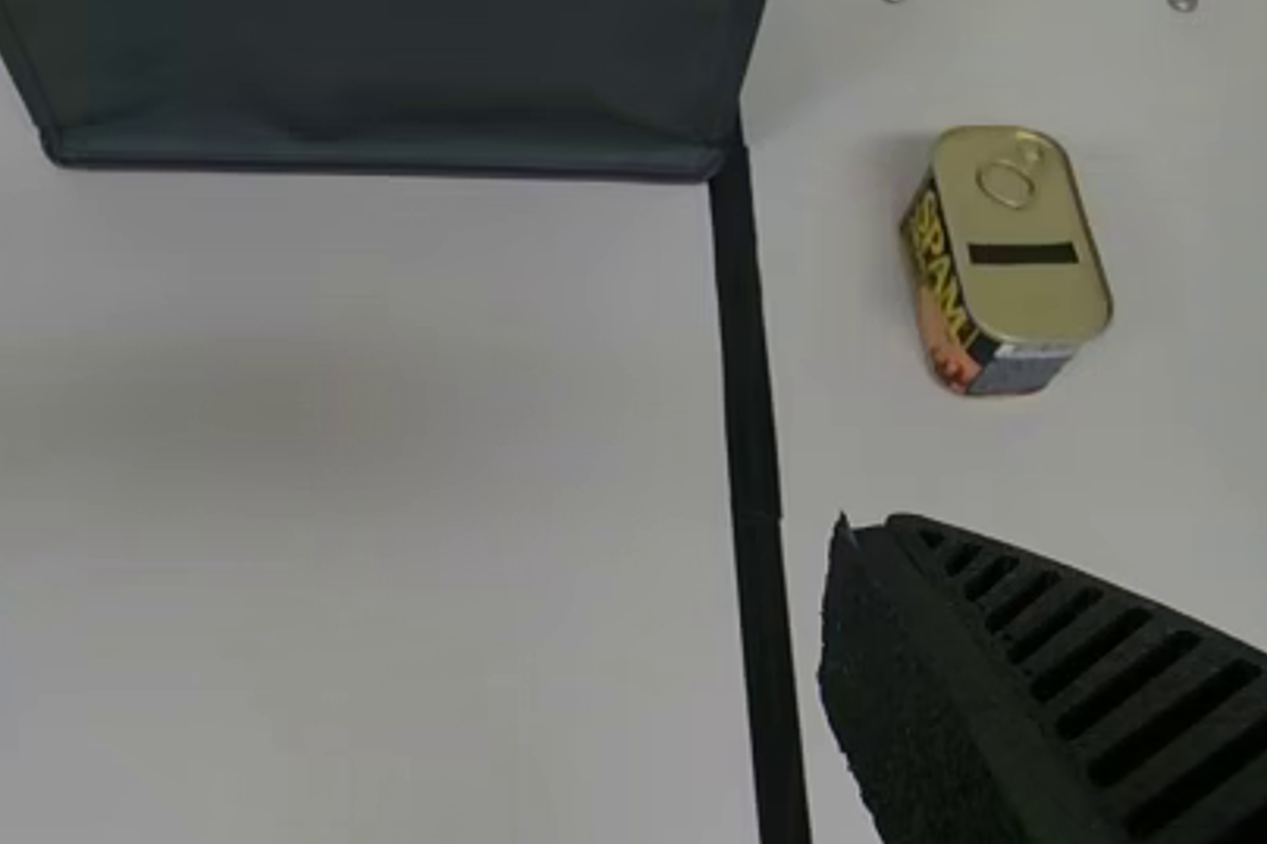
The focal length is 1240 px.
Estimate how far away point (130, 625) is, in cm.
44.4
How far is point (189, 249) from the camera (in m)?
0.511
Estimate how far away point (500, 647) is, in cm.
44.3
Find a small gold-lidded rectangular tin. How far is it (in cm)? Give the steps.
Position in the image: (1001, 249)
Edge pixels: (970, 129), (1035, 391)
Size in the image = sqrt((1035 - 970)^2 + (391 - 129)^2) = 270 px
Actual size ≈ 10.7 cm
Distance = focal length * actual size / size in the image = 1240 * 10.7 / 270 = 49.1 cm
